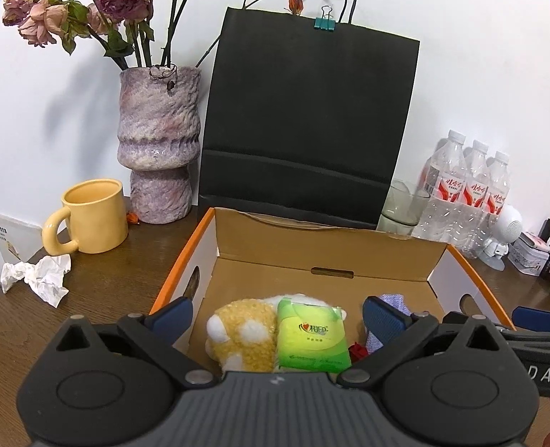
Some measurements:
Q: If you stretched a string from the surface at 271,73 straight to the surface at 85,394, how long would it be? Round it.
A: 34 centimetres
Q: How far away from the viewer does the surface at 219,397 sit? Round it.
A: 5 centimetres
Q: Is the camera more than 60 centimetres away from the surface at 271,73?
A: nope
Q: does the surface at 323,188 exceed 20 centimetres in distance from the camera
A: yep
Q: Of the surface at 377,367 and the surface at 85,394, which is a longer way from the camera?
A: the surface at 377,367
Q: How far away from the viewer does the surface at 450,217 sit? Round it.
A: 41 centimetres
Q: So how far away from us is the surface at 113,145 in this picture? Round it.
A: 46 centimetres
